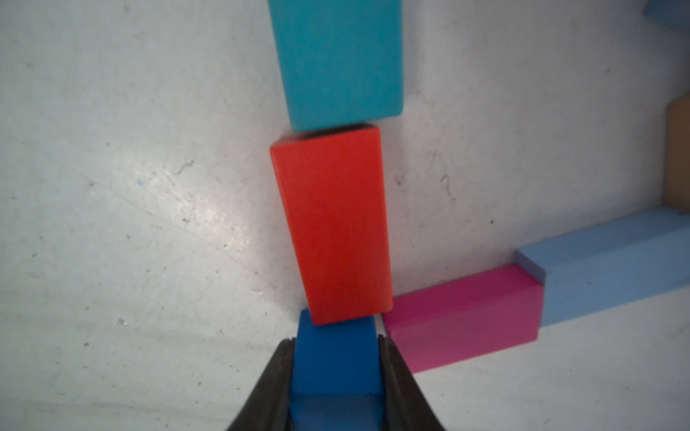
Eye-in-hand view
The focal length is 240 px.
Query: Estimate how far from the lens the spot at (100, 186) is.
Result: It's roughly 7.5 cm from the lens.
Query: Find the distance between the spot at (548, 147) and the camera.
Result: It's about 8.4 cm away.
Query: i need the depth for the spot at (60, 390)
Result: 10.6 cm, roughly.
